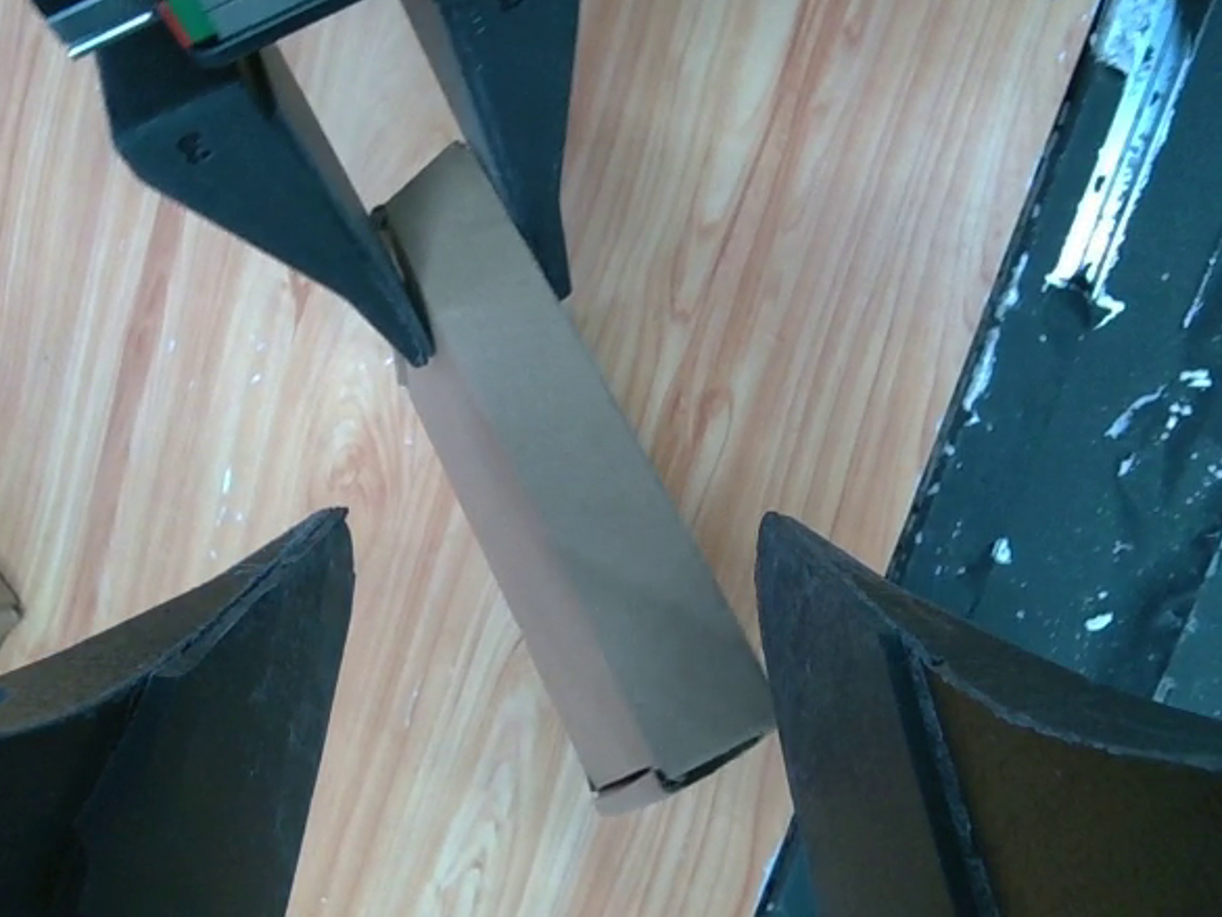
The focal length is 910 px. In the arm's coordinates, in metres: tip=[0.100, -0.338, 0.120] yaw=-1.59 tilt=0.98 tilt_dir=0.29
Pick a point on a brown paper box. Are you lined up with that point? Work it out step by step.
Brown paper box: at (640, 650)
Going straight down, the gripper lands at: (599, 520)
Error right in the image ≈ 0.008 m
Error up in the image ≈ -0.024 m
Image right, in the arm's axes = (cos(yaw), sin(yaw)) = (cos(-1.59), sin(-1.59)) = (-0.019, -1.000)
Image up, in the arm's axes = (-sin(yaw), cos(yaw)) = (1.000, -0.019)
Move = error right * image right + error up * image up = 0.008 * (-0.019, -1.000) + (-0.024) * (1.000, -0.019) = (-0.024, -0.008) m
Target = tip + move = (0.100, -0.338) + (-0.024, -0.008) = (0.076, -0.346) m
Distance to move = sqrt((-0.024)^2 + (-0.008)^2) = 0.025 m
Lined up (within 0.02 m)? 0.025 >= 0.02, so no
